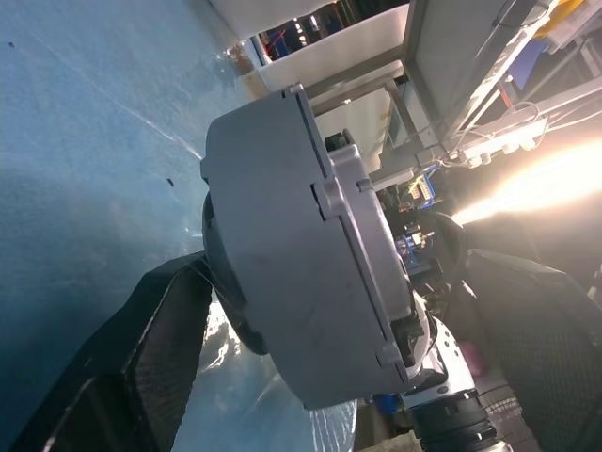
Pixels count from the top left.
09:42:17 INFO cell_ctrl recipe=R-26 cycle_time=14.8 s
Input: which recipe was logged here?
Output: R-26
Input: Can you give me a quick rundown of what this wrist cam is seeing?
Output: A grey housing-like part with a rounded underside sits between two dark textured gripper fingers, over a scuffed blue surface. Behind it there's a metal frame, some cables and machinery, and a bright light glaring in from the right.
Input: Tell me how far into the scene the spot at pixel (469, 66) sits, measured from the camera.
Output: roughly 72.3 cm
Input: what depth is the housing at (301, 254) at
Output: roughly 7.8 cm
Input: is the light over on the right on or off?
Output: It's on, and glaring brightly.
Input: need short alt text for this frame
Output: Grey housing between dark gripper fingers
